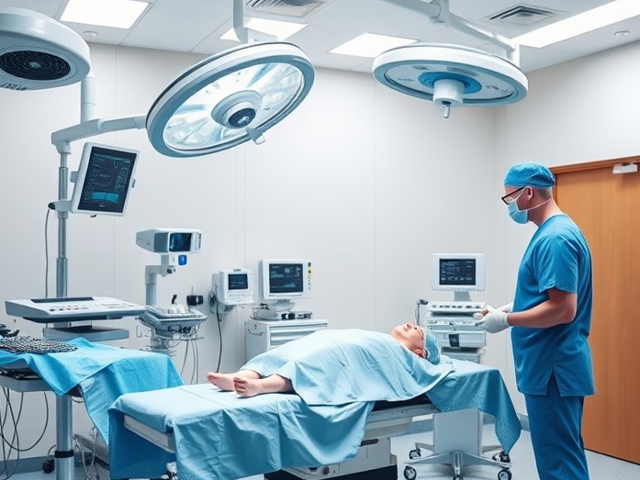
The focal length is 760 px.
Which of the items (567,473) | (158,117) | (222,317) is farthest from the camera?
(222,317)

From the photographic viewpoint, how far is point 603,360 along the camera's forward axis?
197 inches

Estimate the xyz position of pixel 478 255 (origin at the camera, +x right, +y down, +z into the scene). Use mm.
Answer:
(1015, 100, 4853)

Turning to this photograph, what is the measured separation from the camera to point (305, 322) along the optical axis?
4.83 m

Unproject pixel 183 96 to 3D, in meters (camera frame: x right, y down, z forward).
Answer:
(-0.40, -0.42, 2.26)

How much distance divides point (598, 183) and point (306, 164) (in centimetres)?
198

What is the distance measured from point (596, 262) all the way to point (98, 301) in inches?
129

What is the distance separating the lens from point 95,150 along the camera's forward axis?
358 cm

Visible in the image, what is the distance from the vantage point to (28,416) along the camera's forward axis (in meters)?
4.54

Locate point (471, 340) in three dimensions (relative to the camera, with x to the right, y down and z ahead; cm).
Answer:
(94, 62, 472)

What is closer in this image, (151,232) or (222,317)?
(151,232)

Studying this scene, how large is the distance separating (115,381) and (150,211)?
1985mm

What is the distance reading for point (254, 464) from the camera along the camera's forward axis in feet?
8.13

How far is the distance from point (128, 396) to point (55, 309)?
0.77 m

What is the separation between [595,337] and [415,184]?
66.0 inches

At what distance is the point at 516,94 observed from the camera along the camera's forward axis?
117 inches

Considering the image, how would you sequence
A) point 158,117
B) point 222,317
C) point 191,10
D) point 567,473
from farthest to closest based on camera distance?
point 222,317, point 191,10, point 567,473, point 158,117

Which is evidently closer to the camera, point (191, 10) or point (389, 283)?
point (191, 10)

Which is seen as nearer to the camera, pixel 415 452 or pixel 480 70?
pixel 480 70

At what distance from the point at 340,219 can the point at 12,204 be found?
2.14 metres

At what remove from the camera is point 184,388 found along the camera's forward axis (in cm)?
284

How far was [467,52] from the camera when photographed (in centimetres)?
270

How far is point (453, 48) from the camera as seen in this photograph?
270cm
